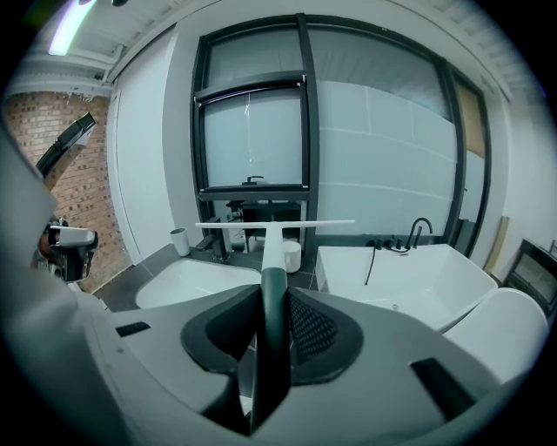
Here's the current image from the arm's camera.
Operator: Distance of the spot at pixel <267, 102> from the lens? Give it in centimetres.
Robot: The spot at pixel <267, 102> sits about 75.8cm away.
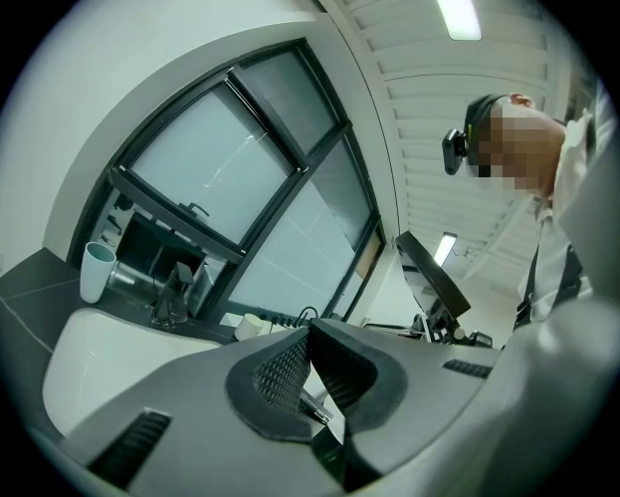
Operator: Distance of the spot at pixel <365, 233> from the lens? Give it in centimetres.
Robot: The spot at pixel <365, 233> sits about 240.1cm away.
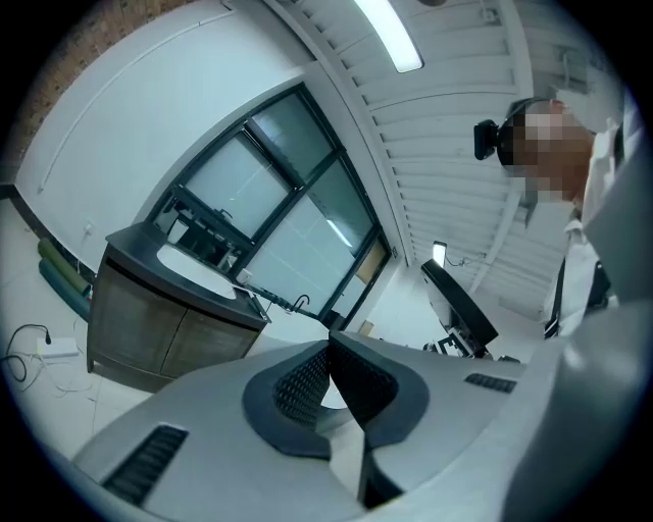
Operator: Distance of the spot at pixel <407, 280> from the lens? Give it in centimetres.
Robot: The spot at pixel <407, 280> sits about 351.7cm away.
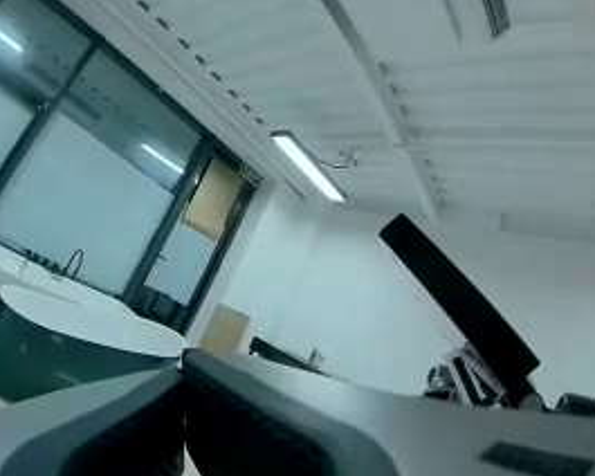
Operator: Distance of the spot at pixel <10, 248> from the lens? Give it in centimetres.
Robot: The spot at pixel <10, 248> sits about 213.2cm away.
